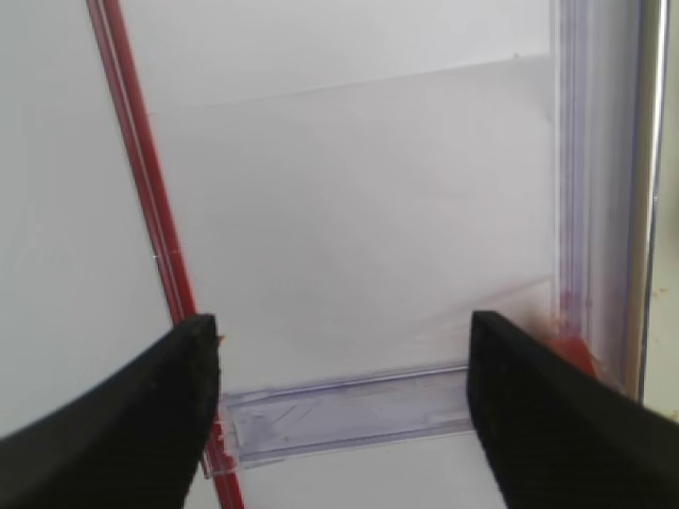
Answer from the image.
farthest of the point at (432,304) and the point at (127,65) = The point at (432,304).
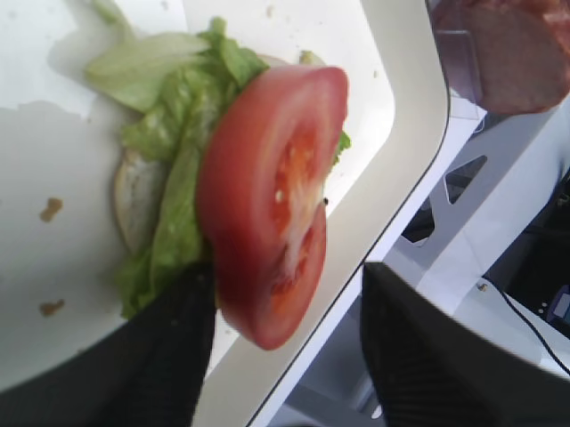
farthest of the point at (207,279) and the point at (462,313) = The point at (462,313).
